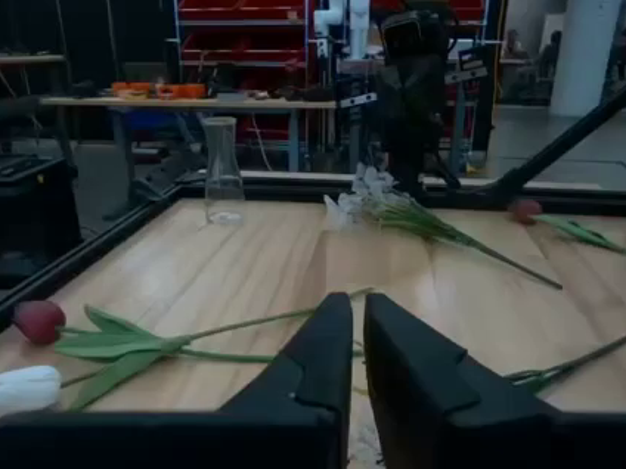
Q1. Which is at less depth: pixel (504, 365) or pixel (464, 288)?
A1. Pixel (504, 365)

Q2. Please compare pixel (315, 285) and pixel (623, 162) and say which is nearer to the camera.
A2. Pixel (315, 285)

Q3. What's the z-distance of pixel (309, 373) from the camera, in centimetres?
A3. 6.8cm

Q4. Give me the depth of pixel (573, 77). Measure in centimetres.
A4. 477.6cm

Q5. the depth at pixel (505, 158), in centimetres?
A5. 380.3cm

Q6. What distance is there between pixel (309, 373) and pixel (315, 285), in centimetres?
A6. 44.0cm

